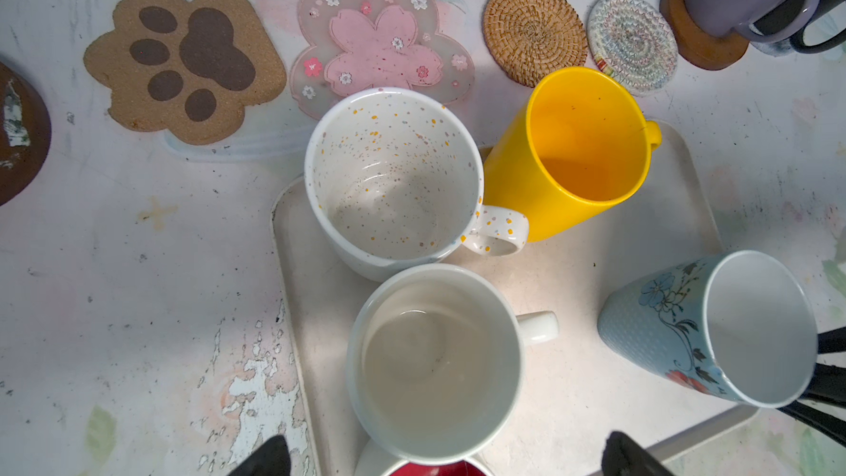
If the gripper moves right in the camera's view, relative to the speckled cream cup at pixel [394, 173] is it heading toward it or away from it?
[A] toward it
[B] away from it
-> B
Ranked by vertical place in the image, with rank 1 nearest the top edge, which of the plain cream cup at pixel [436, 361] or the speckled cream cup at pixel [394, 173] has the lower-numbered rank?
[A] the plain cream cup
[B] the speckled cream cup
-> B
